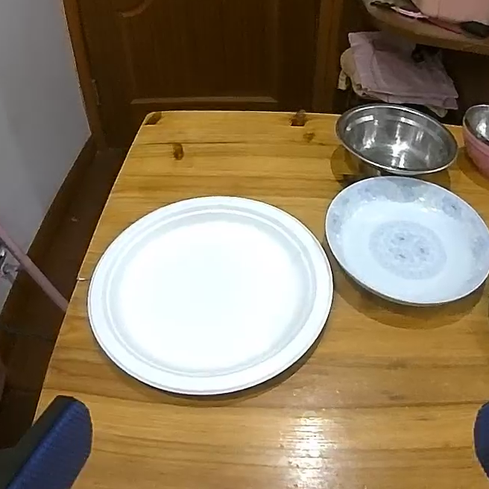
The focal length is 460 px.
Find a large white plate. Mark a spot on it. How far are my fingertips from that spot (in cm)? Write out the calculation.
Where the fingertips would meet: at (276, 392), depth ~ 13.1 cm
Large white plate: at (212, 292), depth ~ 43.5 cm
Ahead = object depth - fingertip depth = 43.5 - 13.1 = 30.4 cm
Right of the fingertips ~ -6.1 cm
Down from the fingertips ~ -1.6 cm
Straight-line distance = sqrt(ahead**2 + right**2 + down**2) = sqrt(30.4**2 + (-6.1)**2 + (-1.6)**2) = 31.0 cm
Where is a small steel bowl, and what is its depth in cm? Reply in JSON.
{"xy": [399, 141], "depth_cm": 57.1}
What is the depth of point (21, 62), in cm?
107.2
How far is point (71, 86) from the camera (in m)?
1.425
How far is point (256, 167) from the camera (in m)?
0.563
